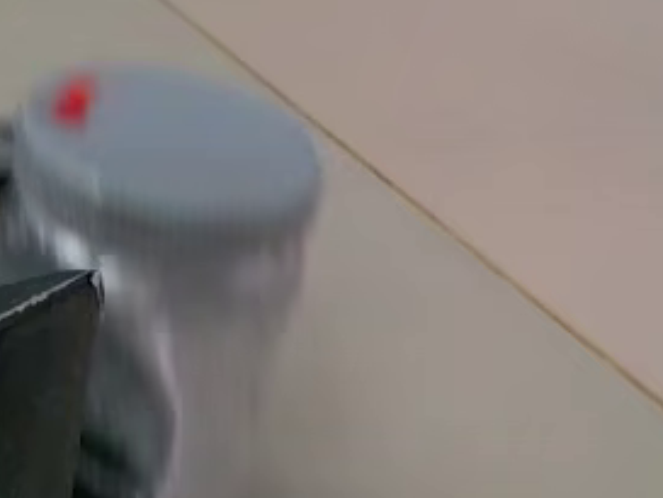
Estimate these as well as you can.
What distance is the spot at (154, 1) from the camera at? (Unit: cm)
56.7

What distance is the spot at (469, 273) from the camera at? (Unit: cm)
41.6

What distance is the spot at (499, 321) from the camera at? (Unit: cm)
39.4

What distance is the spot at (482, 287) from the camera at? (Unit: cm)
40.8

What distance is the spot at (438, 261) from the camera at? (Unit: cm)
41.8

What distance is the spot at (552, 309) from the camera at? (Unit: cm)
40.6

